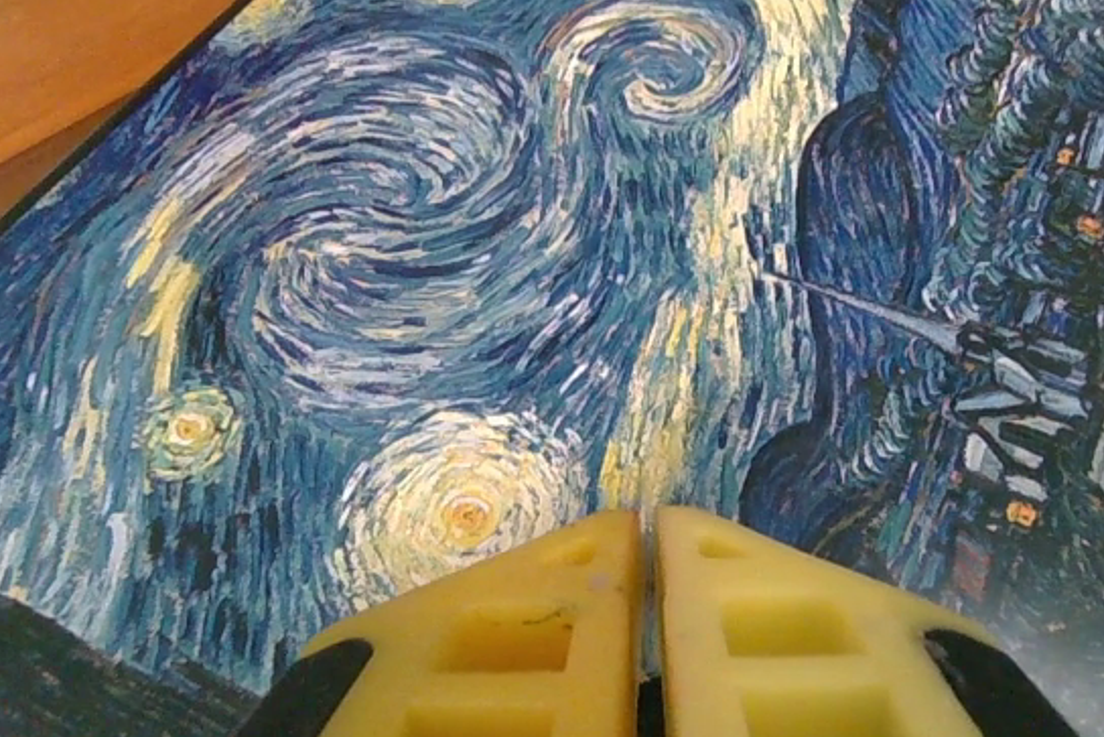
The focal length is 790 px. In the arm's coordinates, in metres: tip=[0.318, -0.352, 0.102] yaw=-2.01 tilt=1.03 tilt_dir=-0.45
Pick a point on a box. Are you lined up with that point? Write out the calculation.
Box: at (90, 7)
Spot straight below the gripper: (647, 552)
Error right in the image ≈ -0.167 m
Error up in the image ≈ 0.174 m
Image right, in the arm's axes = (cos(yaw), sin(yaw)) = (cos(-2.01), sin(-2.01)) = (-0.425, -0.905)
Image up, in the arm's axes = (-sin(yaw), cos(yaw)) = (0.905, -0.425)
Move = error right × image right + error up × image up = -0.167 × (-0.425, -0.905) + 0.174 × (0.905, -0.425) = (0.228, 0.077) m
Goal = tip + move = (0.318, -0.352) + (0.228, 0.077) = (0.546, -0.275) m
Distance to move = √(0.228² + 0.077²) = 0.241 m
Lined up (within 0.02 m)? 0.241 ≥ 0.02, so no
